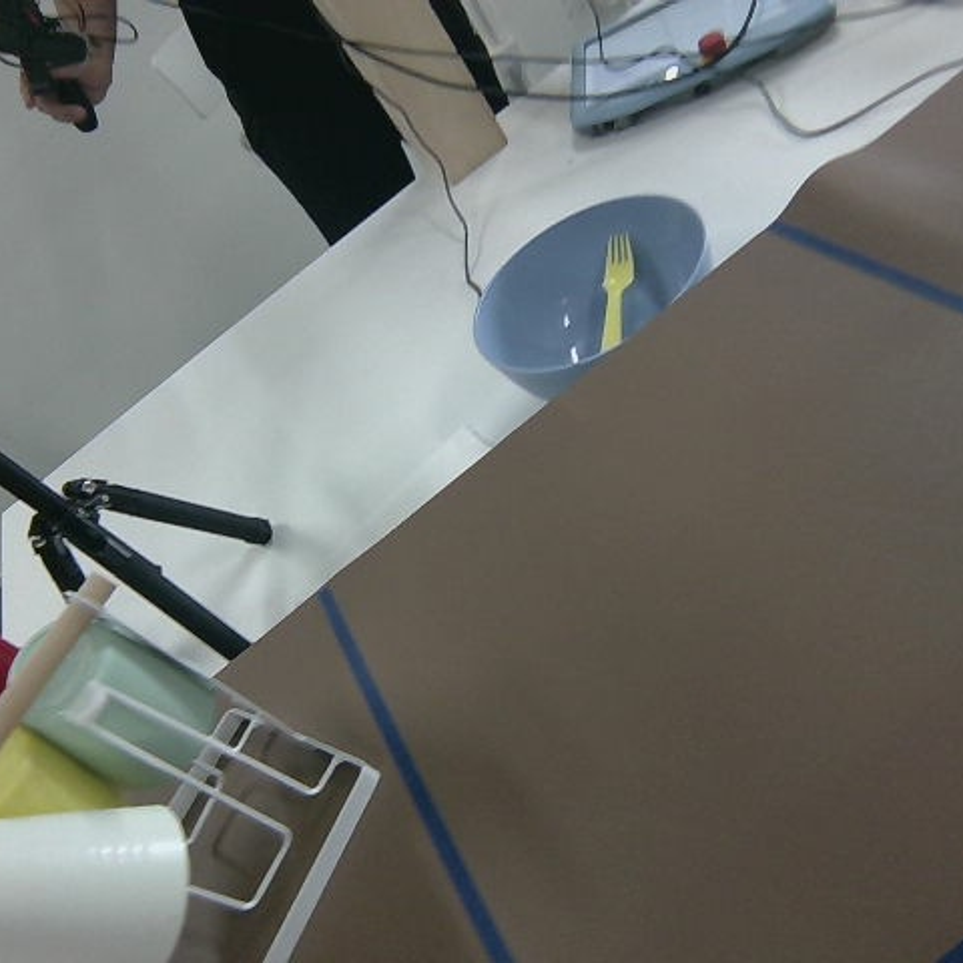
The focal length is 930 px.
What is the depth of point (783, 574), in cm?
46.1
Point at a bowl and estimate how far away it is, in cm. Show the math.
Pixel: (538, 322)
Edge pixels: (489, 360), (687, 206)
Size in pixels = sqrt((687 - 489)^2 + (360 - 206)^2) = 251 px
Actual size: about 19.0 cm
Depth = focal length * actual size / size in pixels = 930 * 19.0 / 251 = 70.4 cm
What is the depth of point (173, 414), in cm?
113.3
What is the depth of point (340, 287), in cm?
112.4
